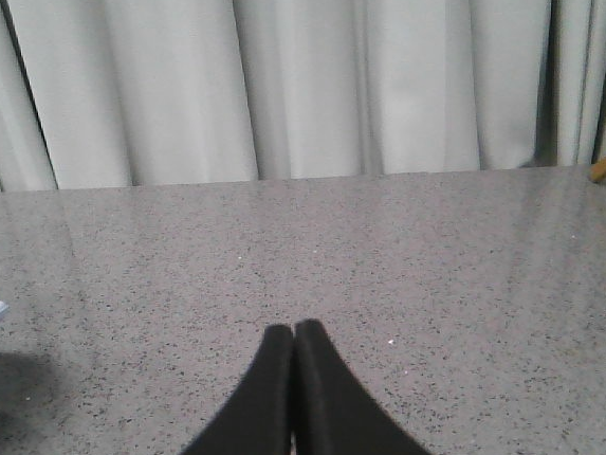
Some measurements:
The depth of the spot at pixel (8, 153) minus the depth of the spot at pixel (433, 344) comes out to 295 millimetres.
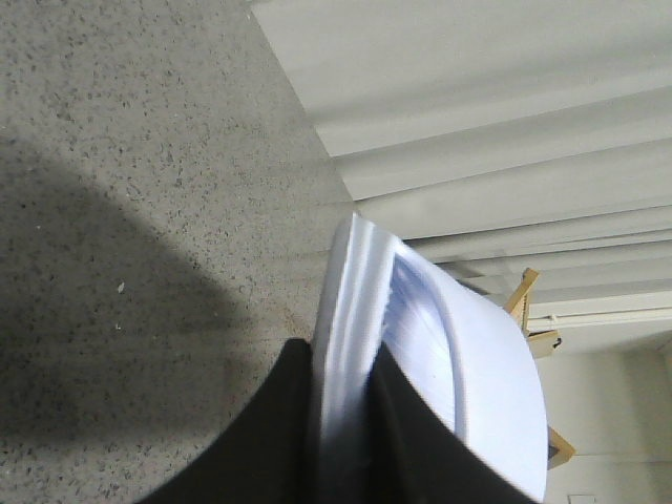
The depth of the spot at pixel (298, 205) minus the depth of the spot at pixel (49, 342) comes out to 323 millimetres.
